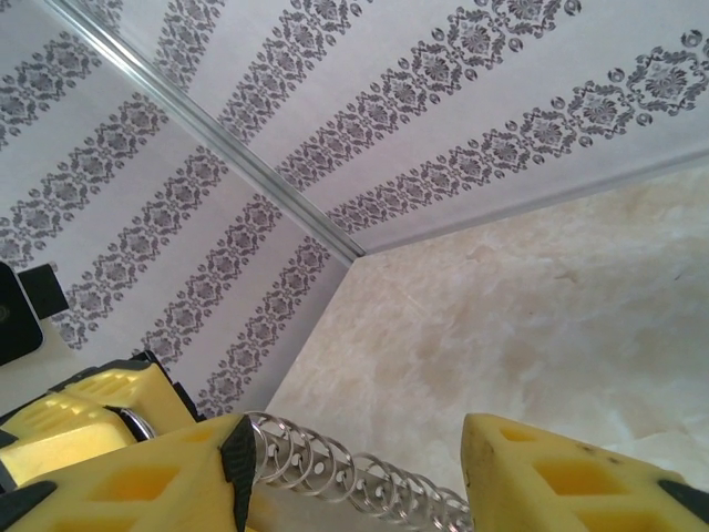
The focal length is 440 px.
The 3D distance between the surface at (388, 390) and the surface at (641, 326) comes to 0.287 meters.
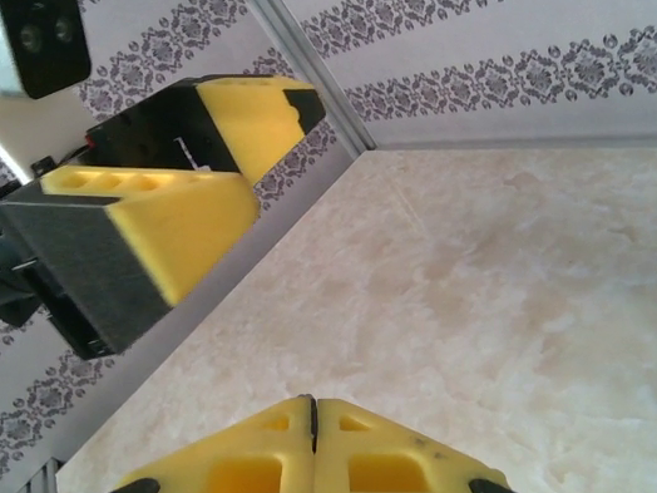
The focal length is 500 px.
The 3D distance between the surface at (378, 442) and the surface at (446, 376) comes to 0.379 meters.
